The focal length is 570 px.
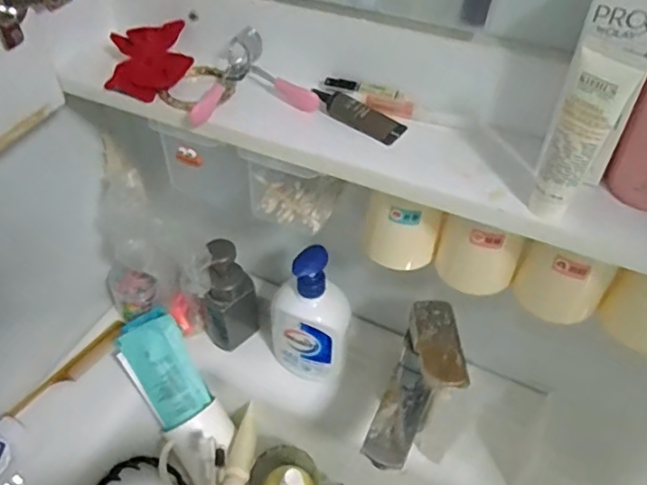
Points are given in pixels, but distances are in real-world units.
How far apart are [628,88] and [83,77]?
0.43 meters

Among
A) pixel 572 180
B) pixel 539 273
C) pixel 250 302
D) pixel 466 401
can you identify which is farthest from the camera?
pixel 250 302

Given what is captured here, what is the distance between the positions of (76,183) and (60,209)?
0.03 metres

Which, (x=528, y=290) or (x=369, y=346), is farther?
(x=369, y=346)

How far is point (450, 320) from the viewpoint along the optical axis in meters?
0.55

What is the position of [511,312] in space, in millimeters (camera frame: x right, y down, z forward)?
(199, 77, 622)

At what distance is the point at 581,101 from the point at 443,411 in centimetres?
41.2

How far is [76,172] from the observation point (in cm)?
55.7

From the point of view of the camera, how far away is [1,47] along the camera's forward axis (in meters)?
0.42

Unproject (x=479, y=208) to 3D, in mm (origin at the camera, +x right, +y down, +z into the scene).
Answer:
(102, -22, 386)

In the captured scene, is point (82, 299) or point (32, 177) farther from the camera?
point (82, 299)

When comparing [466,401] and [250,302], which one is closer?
[466,401]

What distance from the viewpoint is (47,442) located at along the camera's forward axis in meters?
0.62

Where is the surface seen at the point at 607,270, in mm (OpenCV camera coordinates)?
(208, 22, 435)

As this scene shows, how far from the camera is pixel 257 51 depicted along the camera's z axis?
489mm

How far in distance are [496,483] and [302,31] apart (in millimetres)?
497

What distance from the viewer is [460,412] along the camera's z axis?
64.1cm

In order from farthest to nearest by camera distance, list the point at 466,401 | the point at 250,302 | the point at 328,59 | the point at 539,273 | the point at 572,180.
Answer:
the point at 250,302 → the point at 466,401 → the point at 328,59 → the point at 539,273 → the point at 572,180

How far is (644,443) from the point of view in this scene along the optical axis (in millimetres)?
602

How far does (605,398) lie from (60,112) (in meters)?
0.61

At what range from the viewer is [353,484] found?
0.70 m

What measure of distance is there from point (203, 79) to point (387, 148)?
176 millimetres

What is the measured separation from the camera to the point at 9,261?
0.52 meters
